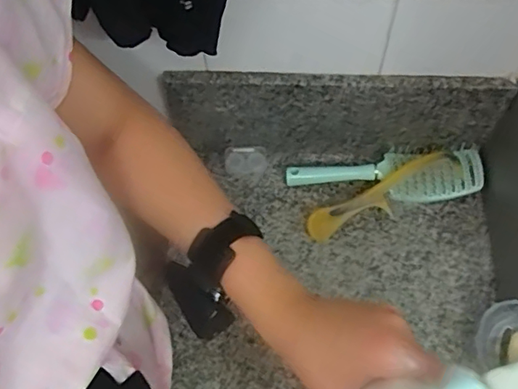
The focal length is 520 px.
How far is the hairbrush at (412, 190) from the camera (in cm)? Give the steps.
Edges: (286, 183), (484, 174)
Actual size across the view ≈ 26.4 cm
Size in pixels = √((484 − 286)² + (183 − 174)²) = 198 px
Depth = focal length × actual size / size in pixels = 520 × 26.4 / 198 = 69.3 cm
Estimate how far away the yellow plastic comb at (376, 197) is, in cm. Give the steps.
Edges: (307, 232), (452, 156)
Actual size across the view ≈ 21.2 cm
Size in pixels = √((452 − 307)² + (232 − 156)²) = 164 px
Depth = focal length × actual size / size in pixels = 520 × 21.2 / 164 = 67.2 cm
